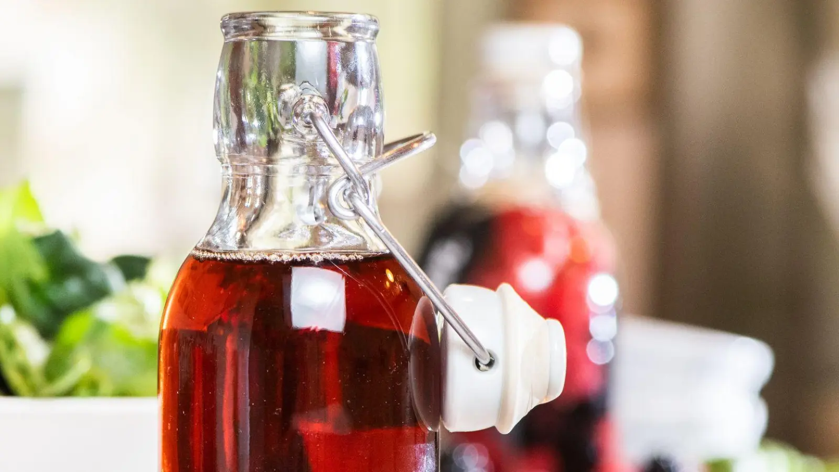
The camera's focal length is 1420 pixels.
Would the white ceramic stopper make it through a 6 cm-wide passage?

Yes.

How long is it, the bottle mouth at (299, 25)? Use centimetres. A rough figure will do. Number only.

3

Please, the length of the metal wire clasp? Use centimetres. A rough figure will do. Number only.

6

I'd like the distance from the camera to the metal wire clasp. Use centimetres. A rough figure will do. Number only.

29

